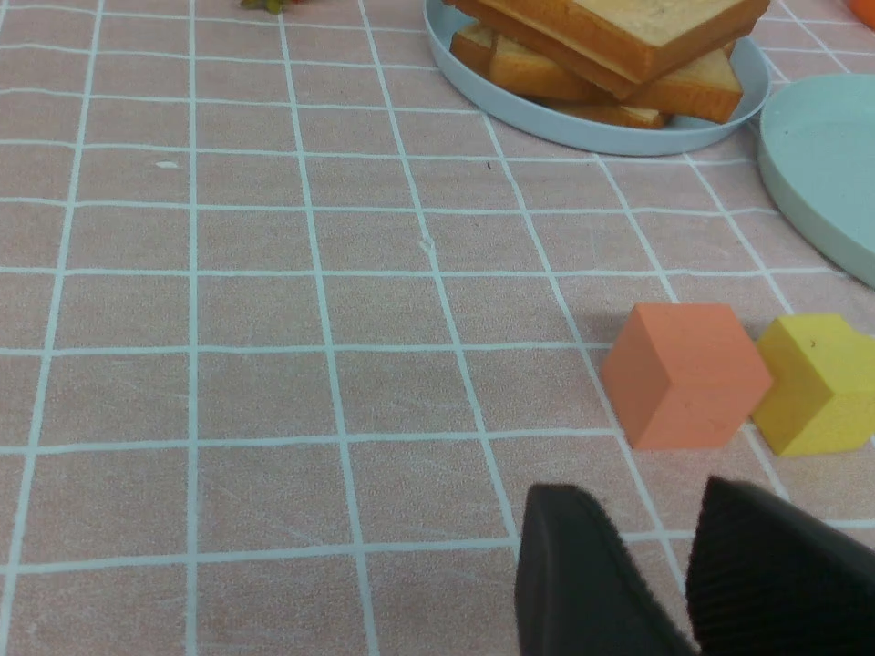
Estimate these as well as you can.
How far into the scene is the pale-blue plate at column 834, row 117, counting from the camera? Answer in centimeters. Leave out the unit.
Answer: 44.8
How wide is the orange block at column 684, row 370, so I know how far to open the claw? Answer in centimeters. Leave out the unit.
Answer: 5.5
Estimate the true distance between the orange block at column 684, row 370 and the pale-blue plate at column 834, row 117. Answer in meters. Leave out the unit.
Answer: 0.278
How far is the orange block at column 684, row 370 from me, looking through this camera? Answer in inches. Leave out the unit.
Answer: 10.4
